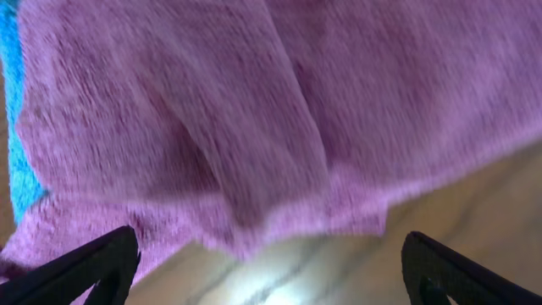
the blue cloth at (27, 191) horizontal offset from tool tip:
Left: 5 in
required lateral move for the lavender cloth at (235, 123):
Left
axial distance tip to the blue cloth at (27, 191):
2 in
Fingers up or down in cam image for the lavender cloth at (235, 123):
Up
